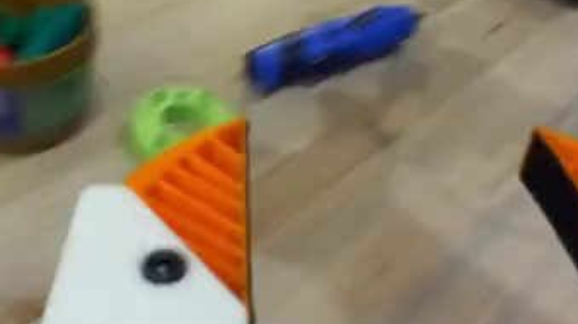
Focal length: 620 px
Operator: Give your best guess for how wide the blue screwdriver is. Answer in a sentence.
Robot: The blue screwdriver measures 51 mm across.
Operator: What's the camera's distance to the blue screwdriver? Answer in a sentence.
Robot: Along the camera's viewing axis, the blue screwdriver is 583 mm out.
